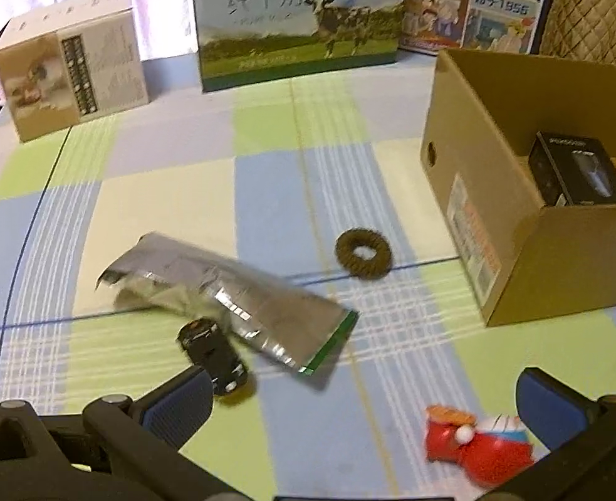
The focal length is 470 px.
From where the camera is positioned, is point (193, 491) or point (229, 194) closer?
point (193, 491)

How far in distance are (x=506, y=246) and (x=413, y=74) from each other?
1.298ft

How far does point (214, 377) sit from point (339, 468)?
9.9 centimetres

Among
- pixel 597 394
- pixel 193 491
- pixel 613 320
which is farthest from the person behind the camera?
pixel 613 320

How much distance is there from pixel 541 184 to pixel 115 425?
45.4 cm

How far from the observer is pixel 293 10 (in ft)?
1.707

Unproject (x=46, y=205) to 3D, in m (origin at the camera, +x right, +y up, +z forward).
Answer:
(-0.277, 0.048, 0.437)

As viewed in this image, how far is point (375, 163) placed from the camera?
472mm

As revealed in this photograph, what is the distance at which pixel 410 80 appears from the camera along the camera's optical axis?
1.949 ft

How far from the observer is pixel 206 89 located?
0.565 meters

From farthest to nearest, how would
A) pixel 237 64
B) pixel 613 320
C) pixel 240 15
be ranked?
pixel 237 64, pixel 240 15, pixel 613 320

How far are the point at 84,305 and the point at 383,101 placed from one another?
411 millimetres

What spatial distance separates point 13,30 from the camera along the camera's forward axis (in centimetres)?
45.3

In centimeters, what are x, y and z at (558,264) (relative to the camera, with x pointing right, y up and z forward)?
(16.7, -0.9, 28.3)

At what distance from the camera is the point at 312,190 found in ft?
1.457

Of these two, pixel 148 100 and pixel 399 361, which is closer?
pixel 399 361

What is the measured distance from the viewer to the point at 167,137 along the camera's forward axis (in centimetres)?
50.7

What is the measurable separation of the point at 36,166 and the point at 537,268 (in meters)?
0.524

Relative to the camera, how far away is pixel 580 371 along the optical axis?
1.001 feet

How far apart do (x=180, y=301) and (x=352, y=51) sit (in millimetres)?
425

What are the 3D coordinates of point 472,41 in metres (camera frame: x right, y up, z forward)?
(0.230, 0.307, 0.602)

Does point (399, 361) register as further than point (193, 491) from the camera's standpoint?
Yes

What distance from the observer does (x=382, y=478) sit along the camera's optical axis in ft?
0.867
